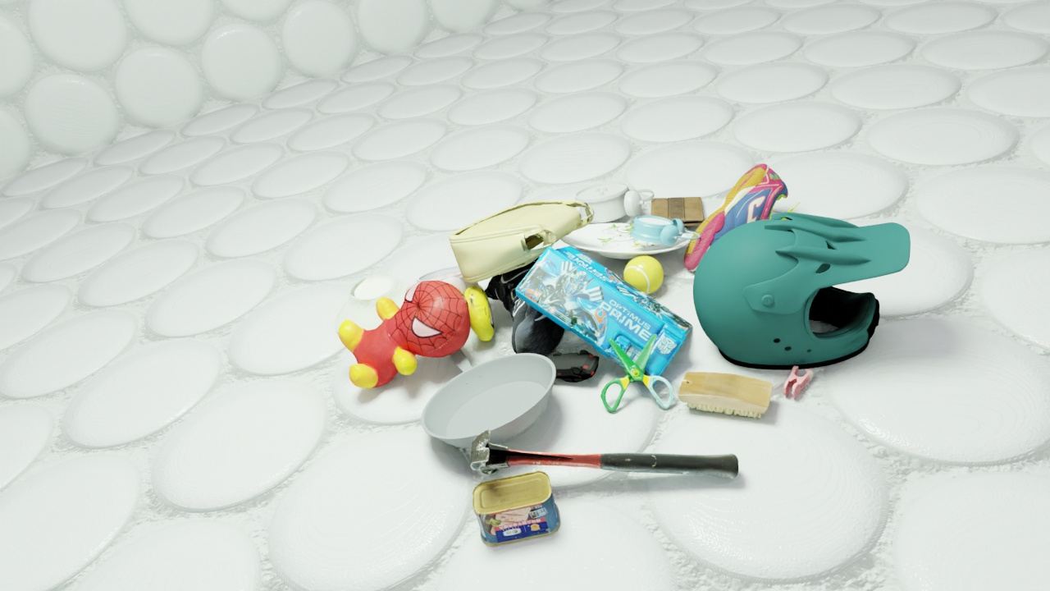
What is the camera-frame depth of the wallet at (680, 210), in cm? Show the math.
Edge pixels: (650, 211), (704, 210)
Actual size across the view: about 10.1 cm
Size in pixels = sqrt((704 - 650)^2 + (211 - 210)^2) = 54 px
Focal length: about 750 px
Distance from the camera = focal length * actual size / size in pixels = 750 * 10.1 / 54 = 140.3 cm
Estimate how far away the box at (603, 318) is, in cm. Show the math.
Edge pixels: (533, 265), (674, 357)
Actual size across the view: about 25.1 cm
Size in pixels = sqrt((674 - 533)^2 + (357 - 265)^2) = 168 px
Distance from the camera = focal length * actual size / size in pixels = 750 * 25.1 / 168 = 112.1 cm
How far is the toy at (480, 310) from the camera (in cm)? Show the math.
Edge pixels: (473, 285), (485, 341)
Actual size across the view: about 9.4 cm
Size in pixels = sqrt((485 - 473)^2 + (341 - 285)^2) = 57 px
Distance from the camera = focal length * actual size / size in pixels = 750 * 9.4 / 57 = 123.7 cm
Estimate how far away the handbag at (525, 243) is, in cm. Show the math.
Edge pixels: (456, 262), (590, 207)
Actual size across the view: about 24.0 cm
Size in pixels = sqrt((590 - 456)^2 + (262 - 207)^2) = 145 px
Distance from the camera = focal length * actual size / size in pixels = 750 * 24.0 / 145 = 124.1 cm
